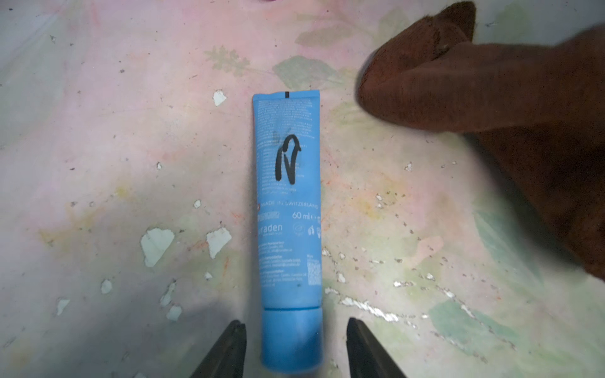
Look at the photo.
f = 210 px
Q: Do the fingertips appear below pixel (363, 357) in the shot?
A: no
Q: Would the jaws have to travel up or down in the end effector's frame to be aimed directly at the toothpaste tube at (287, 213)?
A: up
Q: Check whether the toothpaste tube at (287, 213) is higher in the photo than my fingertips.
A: yes
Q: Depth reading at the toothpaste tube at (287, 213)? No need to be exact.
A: 11 cm
